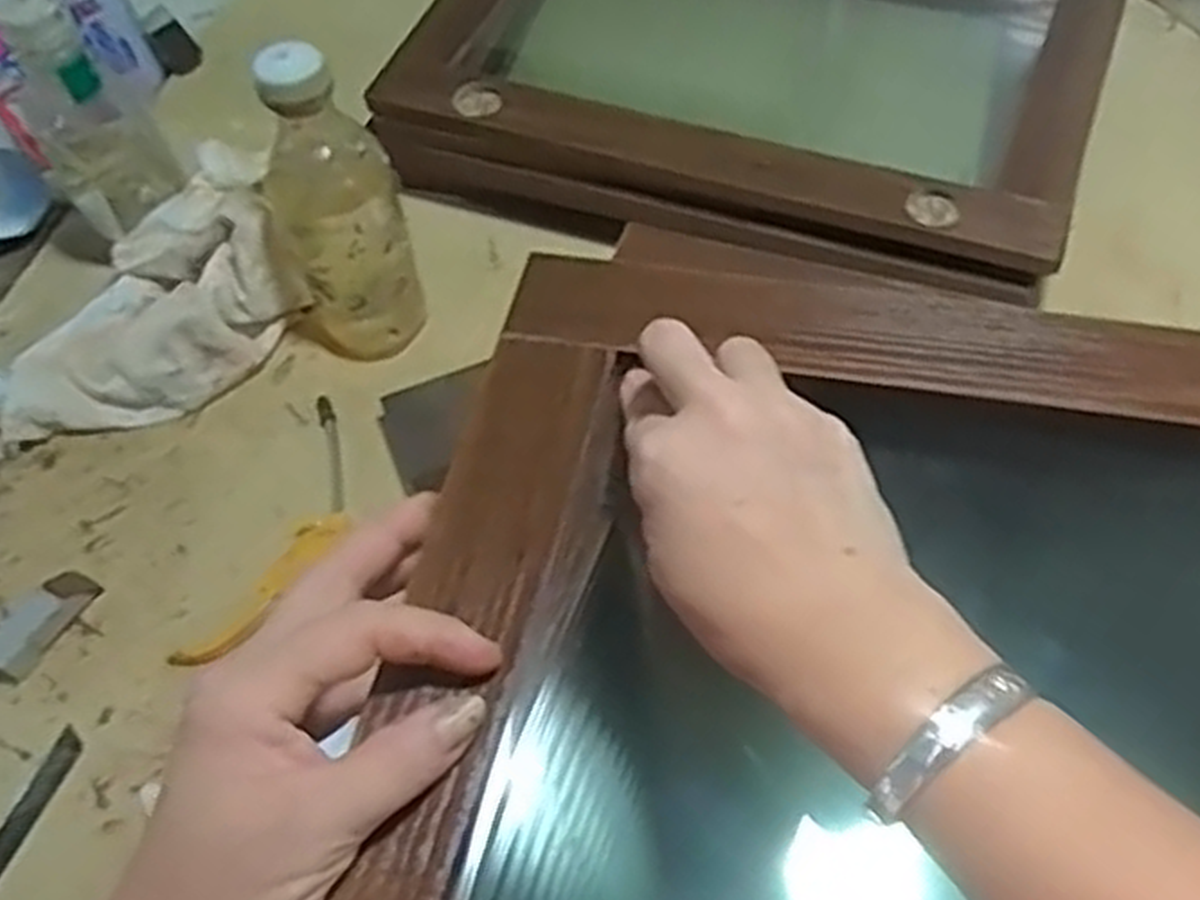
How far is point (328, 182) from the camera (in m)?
0.652
